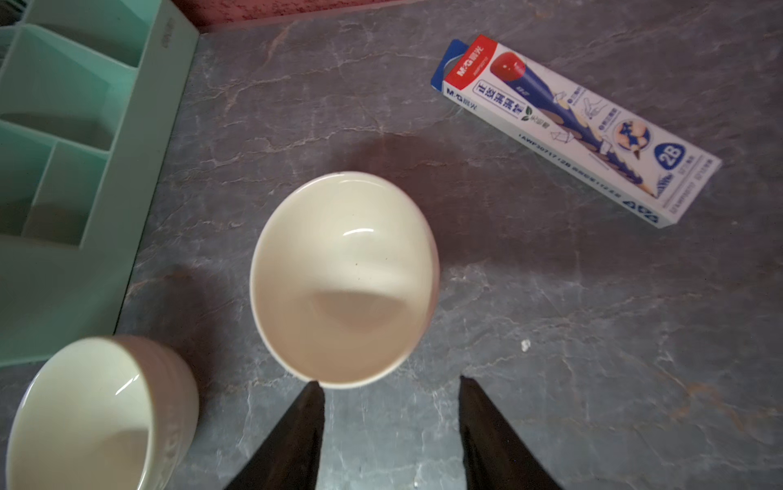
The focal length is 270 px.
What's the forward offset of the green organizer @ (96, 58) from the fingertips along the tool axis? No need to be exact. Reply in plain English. The fingertips would draw level with the green organizer @ (96, 58) after a forward move of 0.22 meters.
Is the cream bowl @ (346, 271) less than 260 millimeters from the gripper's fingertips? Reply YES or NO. YES
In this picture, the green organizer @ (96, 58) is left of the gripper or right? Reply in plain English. Relative to the end effector, the green organizer @ (96, 58) falls on the left.
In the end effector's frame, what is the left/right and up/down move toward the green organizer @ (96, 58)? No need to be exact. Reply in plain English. The alignment correction needed for the green organizer @ (96, 58) in the gripper frame is 0.26 meters to the left and 0.11 meters up.
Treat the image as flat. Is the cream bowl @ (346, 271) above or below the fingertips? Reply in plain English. The cream bowl @ (346, 271) appears above the fingertips in the image.
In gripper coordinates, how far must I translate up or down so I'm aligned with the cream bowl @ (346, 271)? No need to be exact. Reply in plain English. In the gripper frame, the vertical correction needed to align with the cream bowl @ (346, 271) is 0.03 meters down.
